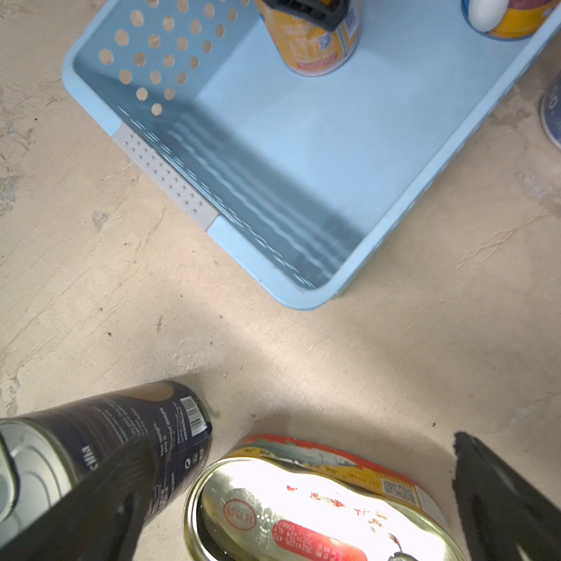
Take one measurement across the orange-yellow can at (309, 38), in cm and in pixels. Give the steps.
Real span ≈ 6.5 cm
Opposite edges: (272, 38), (358, 38)
Apparent span = 358 - 272 = 86 px
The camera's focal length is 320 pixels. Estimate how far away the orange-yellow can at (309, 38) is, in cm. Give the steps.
Depth = focal length · real span / apparent span = 320 · 6.5 / 86 = 24.2 cm
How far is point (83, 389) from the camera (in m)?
0.250
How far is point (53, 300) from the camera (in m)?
0.269
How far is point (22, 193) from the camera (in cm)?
29.4
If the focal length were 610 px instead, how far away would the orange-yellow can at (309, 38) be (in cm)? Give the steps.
Depth = focal length · real span / apparent span = 610 · 6.5 / 86 = 46.1 cm
